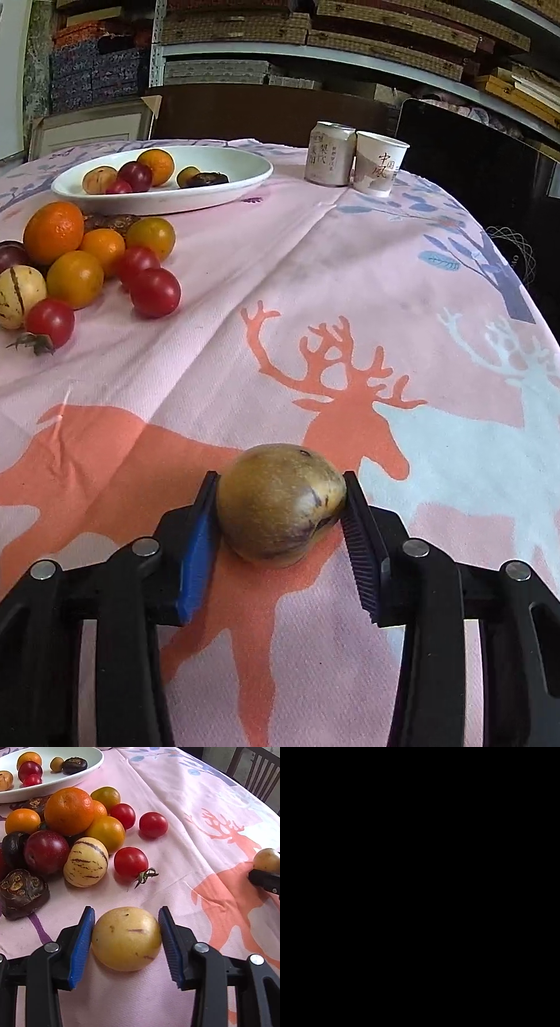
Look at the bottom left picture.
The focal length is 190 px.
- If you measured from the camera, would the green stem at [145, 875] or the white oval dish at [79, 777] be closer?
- The green stem.
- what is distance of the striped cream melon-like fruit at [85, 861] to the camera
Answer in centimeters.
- Approx. 13.6 centimeters.
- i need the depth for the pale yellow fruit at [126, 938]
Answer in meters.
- Approx. 0.096 meters.
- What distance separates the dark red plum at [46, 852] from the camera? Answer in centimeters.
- Approx. 13.8 centimeters.
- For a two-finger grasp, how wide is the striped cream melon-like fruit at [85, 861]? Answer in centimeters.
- Approx. 3.2 centimeters.
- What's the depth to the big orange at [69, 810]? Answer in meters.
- Approx. 0.147 meters.
